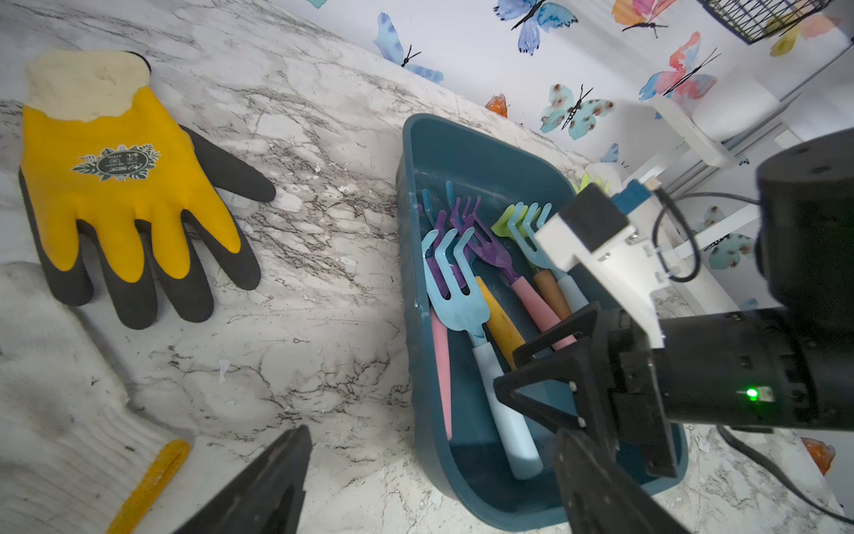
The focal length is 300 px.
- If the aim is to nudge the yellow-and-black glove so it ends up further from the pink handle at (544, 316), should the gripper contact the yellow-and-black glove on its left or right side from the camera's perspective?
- Right
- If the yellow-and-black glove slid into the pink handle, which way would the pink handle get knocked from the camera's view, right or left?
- Right
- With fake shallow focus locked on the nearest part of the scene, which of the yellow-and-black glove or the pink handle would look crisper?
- The yellow-and-black glove
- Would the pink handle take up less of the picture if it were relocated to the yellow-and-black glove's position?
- No
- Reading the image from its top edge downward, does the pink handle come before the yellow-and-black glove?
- No
